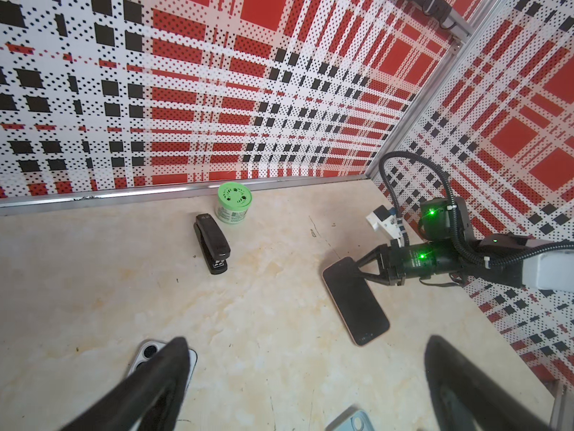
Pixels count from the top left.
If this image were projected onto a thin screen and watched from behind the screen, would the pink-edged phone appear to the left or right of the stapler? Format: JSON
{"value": "left"}
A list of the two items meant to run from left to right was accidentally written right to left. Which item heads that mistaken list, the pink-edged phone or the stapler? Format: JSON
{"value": "the pink-edged phone"}
